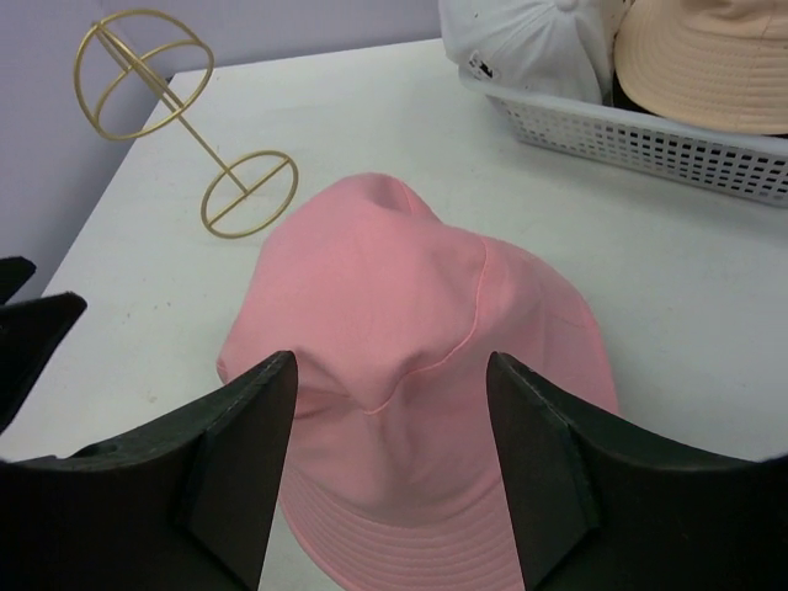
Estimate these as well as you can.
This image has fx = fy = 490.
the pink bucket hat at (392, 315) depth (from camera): 19.2 centimetres
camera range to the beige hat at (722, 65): 33.6 centimetres
